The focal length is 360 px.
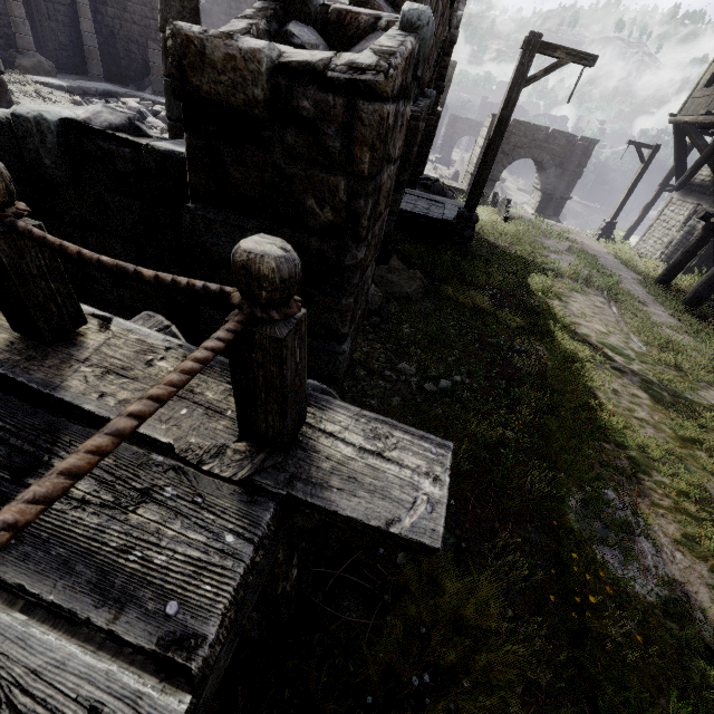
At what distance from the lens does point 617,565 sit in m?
3.26

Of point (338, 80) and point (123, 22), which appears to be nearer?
point (338, 80)

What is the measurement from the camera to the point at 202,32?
209cm

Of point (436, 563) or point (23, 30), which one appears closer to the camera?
point (436, 563)

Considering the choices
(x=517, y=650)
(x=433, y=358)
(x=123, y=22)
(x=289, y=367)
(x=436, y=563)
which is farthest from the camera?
(x=123, y=22)

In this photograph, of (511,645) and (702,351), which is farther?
(702,351)

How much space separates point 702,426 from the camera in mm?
5375

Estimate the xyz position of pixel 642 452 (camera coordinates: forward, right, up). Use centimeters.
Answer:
(454, 362, -121)

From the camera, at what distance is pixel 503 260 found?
10.9 m

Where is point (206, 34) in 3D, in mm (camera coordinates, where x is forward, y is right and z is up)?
(2090, -878, 1891)

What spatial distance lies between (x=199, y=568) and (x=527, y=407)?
4.91 metres

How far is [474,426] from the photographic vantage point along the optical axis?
4438 mm

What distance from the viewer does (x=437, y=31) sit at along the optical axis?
7.45m

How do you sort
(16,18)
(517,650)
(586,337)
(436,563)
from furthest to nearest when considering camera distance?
(16,18) → (586,337) → (436,563) → (517,650)

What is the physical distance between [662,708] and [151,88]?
83.1 ft

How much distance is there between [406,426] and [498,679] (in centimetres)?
207

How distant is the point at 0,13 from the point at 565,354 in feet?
87.8

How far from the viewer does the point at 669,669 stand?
263 centimetres

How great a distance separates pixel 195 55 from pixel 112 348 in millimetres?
1868

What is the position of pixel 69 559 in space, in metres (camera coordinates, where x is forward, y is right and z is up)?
(1.04, -0.83, -0.59)

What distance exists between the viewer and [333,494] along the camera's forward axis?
133 cm

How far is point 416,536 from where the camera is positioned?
4.16 ft

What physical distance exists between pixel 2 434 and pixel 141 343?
0.57m
